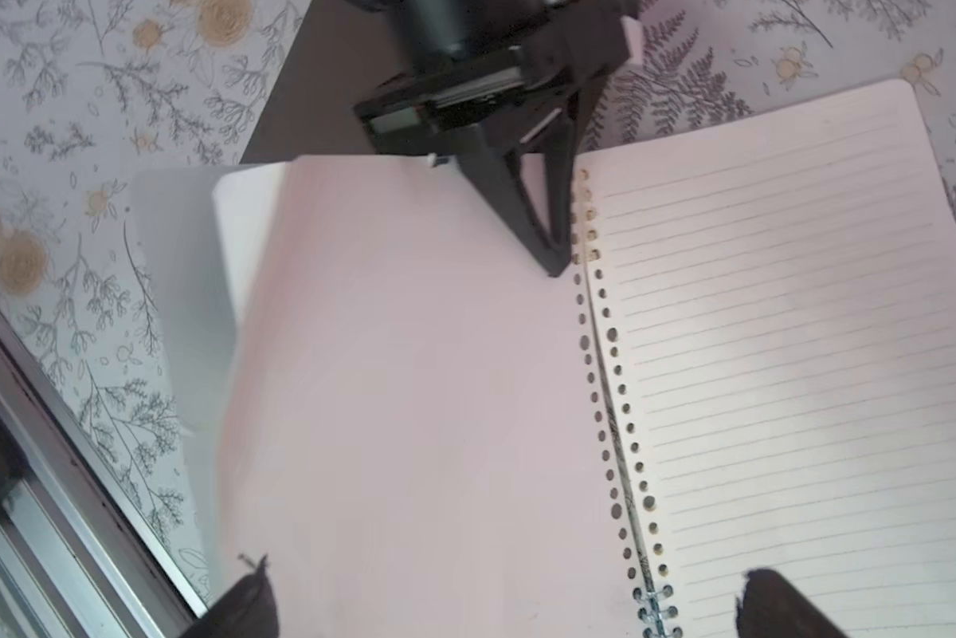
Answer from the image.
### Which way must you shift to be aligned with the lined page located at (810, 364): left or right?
It's right for the lined page located at (810, 364).

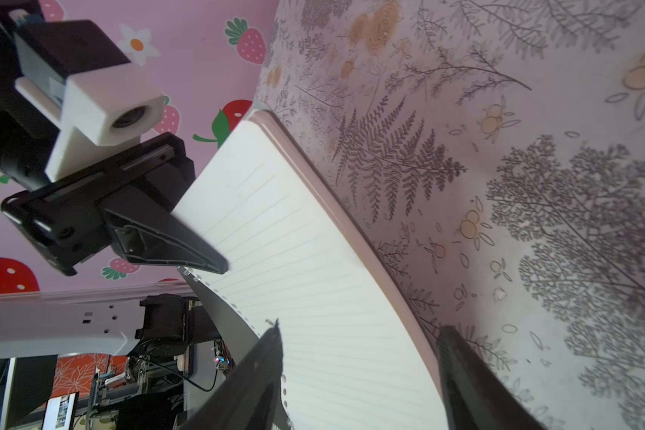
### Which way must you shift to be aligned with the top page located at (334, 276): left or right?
It's left for the top page located at (334, 276).

